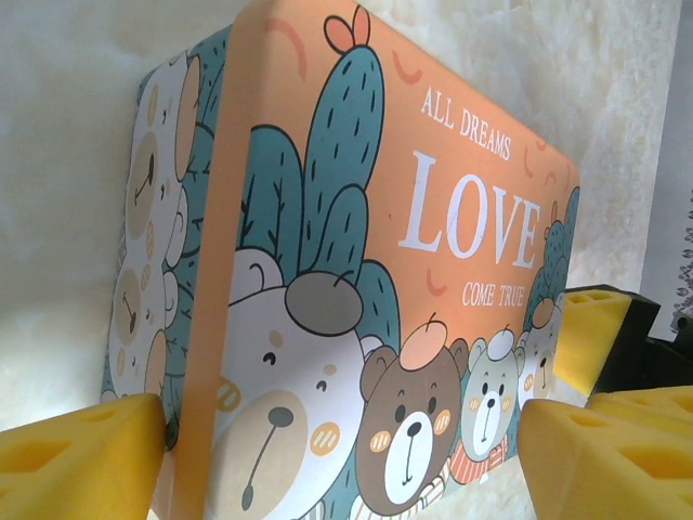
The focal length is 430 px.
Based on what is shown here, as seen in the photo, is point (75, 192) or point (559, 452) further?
point (75, 192)

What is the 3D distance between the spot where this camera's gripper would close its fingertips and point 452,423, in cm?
5.4

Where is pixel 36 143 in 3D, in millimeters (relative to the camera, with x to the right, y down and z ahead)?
(-81, -32, 112)

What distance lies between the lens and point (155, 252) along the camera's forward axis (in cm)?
10.4

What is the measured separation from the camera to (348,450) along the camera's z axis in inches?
3.93

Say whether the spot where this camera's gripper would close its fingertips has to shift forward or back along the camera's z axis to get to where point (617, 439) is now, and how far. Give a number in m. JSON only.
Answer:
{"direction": "back", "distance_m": 0.022}

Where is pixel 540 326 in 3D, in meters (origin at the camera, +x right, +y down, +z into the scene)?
(0.085, 0.026, 0.178)

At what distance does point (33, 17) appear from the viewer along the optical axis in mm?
109

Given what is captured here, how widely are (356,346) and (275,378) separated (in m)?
0.022

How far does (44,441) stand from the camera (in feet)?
0.233

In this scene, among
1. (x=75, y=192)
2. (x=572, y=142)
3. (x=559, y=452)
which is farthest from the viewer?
(x=572, y=142)

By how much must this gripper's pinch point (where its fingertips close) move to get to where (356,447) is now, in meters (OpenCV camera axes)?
(0.003, 0.010, 0.008)

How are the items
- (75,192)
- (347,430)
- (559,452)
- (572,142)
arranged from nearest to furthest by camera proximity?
(559,452), (347,430), (75,192), (572,142)

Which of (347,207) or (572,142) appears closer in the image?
(347,207)

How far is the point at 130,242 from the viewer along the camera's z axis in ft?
0.394

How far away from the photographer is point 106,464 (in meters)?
0.071

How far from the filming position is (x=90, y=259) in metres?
0.125

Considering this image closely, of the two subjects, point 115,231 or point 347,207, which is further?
point 115,231

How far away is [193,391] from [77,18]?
4.20 inches

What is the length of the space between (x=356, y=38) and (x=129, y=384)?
0.100 meters

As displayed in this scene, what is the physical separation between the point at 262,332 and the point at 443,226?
61mm

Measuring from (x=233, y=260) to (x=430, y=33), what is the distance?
0.653 ft

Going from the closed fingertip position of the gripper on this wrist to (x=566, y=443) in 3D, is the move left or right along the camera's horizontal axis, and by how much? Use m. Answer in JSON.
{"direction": "right", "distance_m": 0.040}

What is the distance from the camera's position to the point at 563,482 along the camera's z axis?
7.7 cm

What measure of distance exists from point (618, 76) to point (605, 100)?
1.79 inches

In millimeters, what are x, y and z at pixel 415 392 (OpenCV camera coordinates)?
(21, 35, 116)

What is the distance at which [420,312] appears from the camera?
0.373 feet
